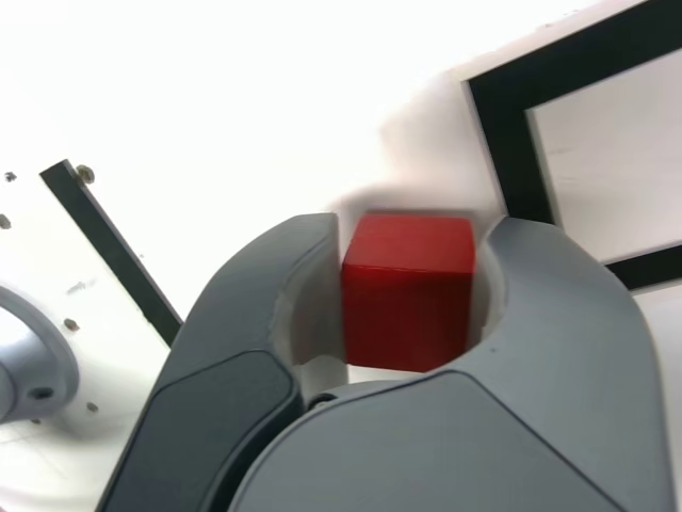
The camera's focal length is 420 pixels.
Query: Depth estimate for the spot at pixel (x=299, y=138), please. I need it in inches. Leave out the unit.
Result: 6.6
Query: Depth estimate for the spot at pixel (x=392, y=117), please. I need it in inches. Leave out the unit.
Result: 6.2
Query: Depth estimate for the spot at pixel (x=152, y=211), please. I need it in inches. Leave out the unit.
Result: 7.7
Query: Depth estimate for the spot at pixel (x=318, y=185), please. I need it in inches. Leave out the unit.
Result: 6.9
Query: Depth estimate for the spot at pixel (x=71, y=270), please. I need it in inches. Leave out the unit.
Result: 8.7
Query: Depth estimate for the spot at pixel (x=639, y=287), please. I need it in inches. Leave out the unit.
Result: 6.7
